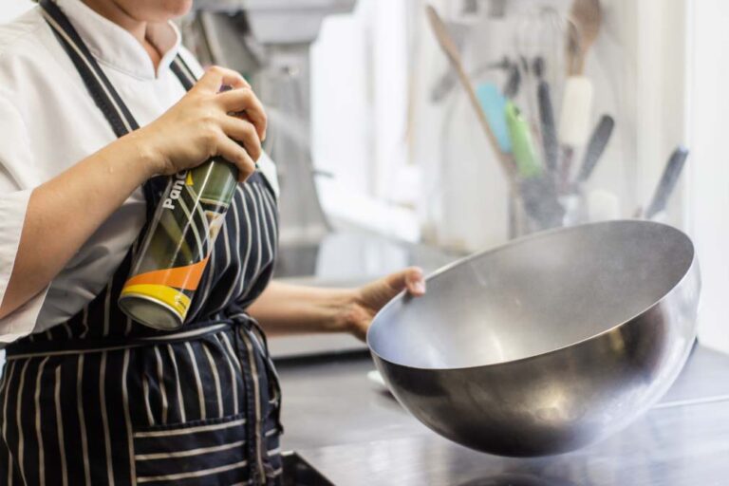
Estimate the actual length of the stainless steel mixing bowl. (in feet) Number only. 1.2
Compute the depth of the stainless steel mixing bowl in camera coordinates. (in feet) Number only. 6.2
